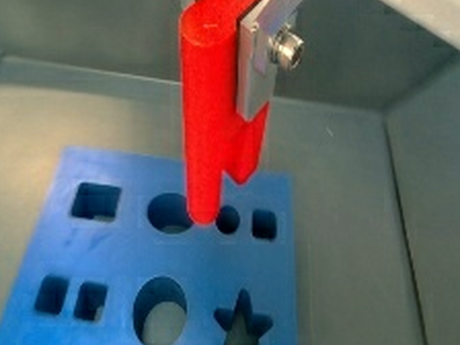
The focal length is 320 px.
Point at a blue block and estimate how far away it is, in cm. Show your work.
Pixel: (113, 245)
Edges: (17, 278), (294, 278)
Apparent span = 294 - 17 = 277 px
Physical span ≈ 22.8 cm
Depth = focal length · physical span / apparent span = 320 · 22.8 / 277 = 26.3 cm
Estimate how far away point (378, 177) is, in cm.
37.5
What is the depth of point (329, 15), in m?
0.370
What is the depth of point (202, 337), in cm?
24.3
